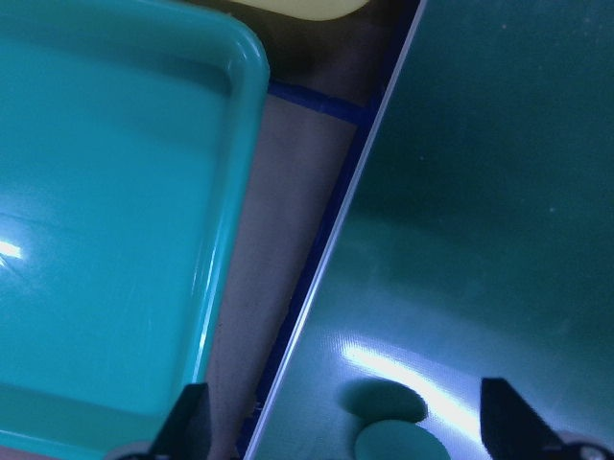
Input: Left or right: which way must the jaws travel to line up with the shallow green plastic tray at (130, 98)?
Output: left
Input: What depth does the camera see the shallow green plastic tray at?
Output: approximately 23.6 cm
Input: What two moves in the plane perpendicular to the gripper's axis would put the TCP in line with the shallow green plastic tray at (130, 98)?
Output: left by 10.6 cm, up by 11.8 cm
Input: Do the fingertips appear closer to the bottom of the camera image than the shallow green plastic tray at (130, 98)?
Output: yes
